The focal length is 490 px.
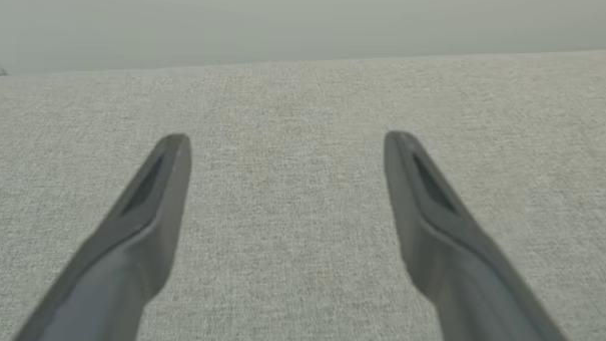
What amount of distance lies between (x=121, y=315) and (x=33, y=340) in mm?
12

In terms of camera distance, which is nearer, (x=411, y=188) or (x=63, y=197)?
(x=411, y=188)

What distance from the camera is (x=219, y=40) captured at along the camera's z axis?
0.612 m

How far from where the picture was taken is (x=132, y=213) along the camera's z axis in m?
0.081

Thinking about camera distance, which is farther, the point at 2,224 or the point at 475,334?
the point at 2,224

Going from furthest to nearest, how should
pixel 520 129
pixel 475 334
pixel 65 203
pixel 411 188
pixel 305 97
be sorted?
pixel 305 97 → pixel 520 129 → pixel 65 203 → pixel 411 188 → pixel 475 334

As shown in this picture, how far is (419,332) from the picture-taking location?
202 mm

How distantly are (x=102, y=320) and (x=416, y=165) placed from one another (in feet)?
0.201

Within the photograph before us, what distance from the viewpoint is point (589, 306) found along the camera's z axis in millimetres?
213

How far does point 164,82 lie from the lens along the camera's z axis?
360mm

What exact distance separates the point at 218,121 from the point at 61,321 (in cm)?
25.3

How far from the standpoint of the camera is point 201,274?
0.220 metres

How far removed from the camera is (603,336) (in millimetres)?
203

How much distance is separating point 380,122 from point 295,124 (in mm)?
53

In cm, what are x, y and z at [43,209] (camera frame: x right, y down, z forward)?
(-13.4, 2.0, 24.8)

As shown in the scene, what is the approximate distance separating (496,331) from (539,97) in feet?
1.032

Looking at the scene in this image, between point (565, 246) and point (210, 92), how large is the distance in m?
0.233

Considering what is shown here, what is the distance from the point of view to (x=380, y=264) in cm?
22.6

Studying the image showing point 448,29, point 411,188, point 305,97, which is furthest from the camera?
point 448,29

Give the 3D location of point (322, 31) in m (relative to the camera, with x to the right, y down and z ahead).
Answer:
(0.025, -0.177, 0.609)

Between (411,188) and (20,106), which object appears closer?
(411,188)

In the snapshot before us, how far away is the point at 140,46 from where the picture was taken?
0.614 m

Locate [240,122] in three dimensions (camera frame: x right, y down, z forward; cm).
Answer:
(-3.9, -3.1, 31.0)
